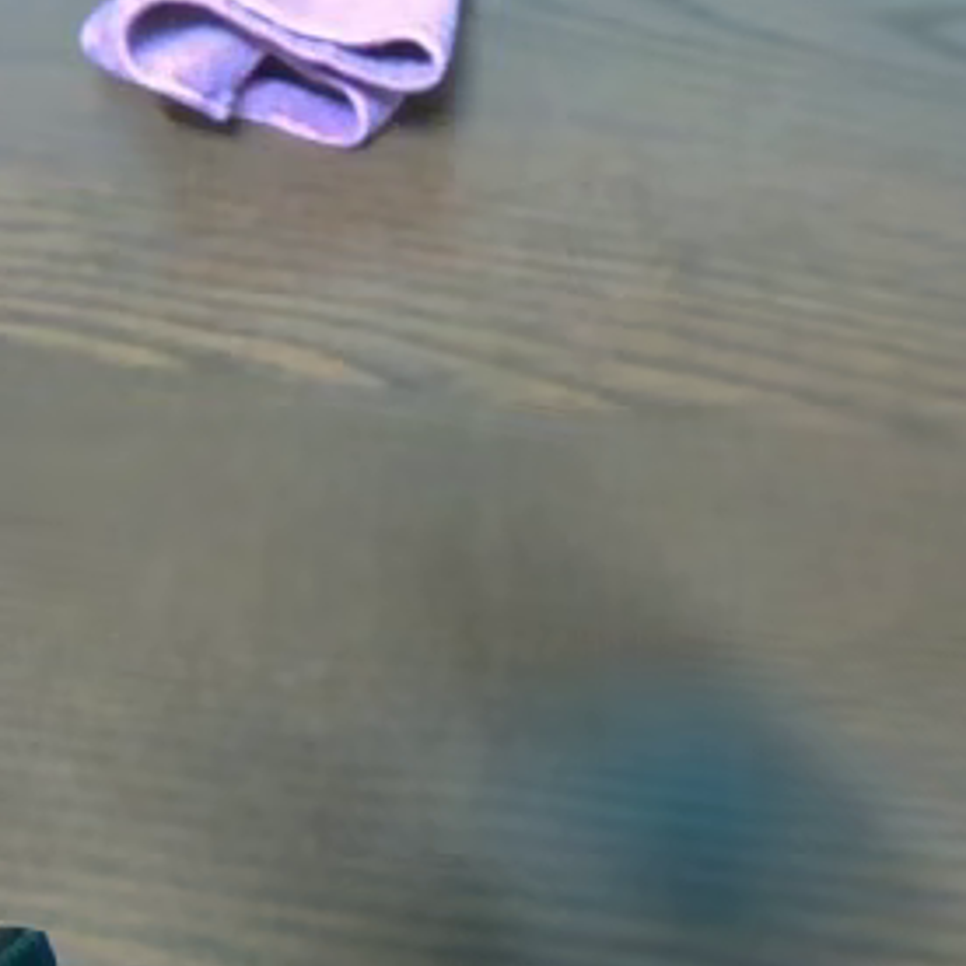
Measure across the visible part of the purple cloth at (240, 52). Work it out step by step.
Physical size ~ 11.8 cm
Endpoints: (85, 52), (449, 52)
Size in pixels = 449 - 85 = 364 px
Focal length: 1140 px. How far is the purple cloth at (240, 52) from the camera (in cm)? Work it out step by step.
Distance = focal length * physical size / size in pixels = 1140 * 11.8 / 364 = 37.0 cm
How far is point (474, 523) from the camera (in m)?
0.322
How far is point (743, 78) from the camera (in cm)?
46.1
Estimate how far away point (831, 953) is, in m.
0.266
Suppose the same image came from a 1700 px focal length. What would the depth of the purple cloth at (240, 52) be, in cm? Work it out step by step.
Distance = focal length * physical size / size in pixels = 1700 * 11.8 / 364 = 55.1 cm
